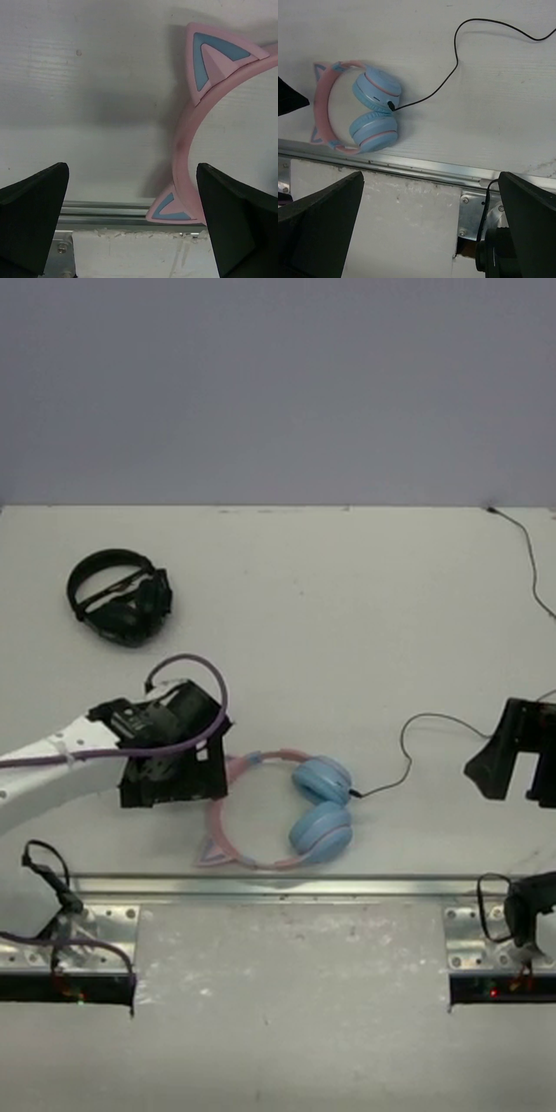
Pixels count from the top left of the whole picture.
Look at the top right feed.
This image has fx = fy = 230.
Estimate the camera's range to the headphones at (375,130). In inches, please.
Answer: 15.2 inches
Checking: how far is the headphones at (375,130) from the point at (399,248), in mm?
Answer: 246 millimeters
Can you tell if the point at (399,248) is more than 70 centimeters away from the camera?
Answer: no
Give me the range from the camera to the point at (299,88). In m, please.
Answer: 0.531 meters
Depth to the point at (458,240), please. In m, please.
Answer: 0.406 meters
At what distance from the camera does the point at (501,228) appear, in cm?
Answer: 28.1 centimeters
